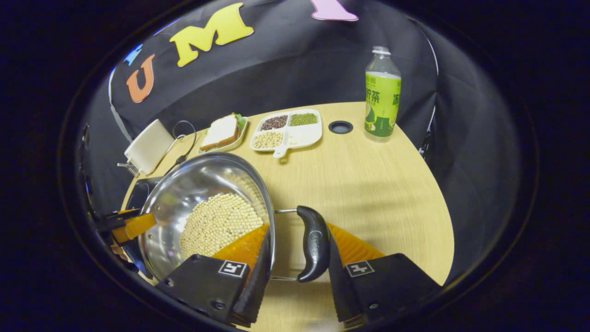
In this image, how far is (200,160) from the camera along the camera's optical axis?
0.695ft

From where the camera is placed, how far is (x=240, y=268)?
0.062m

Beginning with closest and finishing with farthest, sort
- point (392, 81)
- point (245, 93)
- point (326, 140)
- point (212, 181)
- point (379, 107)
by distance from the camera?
point (392, 81) < point (379, 107) < point (212, 181) < point (326, 140) < point (245, 93)

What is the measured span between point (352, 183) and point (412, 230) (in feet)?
0.397

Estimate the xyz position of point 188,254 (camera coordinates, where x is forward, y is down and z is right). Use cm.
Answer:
(15.7, 16.1, -18.1)

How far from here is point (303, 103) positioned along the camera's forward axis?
21.09 inches

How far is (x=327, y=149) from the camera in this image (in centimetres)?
27.1

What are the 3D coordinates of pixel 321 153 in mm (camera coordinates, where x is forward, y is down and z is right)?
(266, -33, 47)

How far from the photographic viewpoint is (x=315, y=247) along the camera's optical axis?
3.78 inches

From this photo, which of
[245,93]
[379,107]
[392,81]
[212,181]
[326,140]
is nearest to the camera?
[392,81]

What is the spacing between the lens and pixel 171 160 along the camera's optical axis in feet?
1.351

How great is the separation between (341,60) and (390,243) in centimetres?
59.7

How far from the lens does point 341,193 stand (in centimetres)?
20.3

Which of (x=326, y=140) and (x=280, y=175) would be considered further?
(x=326, y=140)

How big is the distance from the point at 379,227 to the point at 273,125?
0.331 meters

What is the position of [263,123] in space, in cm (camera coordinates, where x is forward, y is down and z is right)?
(37.5, -14.2, -8.8)

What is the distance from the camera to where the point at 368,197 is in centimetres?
18.7

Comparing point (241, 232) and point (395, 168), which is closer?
point (241, 232)

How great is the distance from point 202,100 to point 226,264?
68.3 cm

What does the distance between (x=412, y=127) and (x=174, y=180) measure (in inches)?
34.53

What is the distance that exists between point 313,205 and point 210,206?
0.175m

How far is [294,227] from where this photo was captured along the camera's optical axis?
184 millimetres

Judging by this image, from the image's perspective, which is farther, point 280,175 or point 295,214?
point 280,175
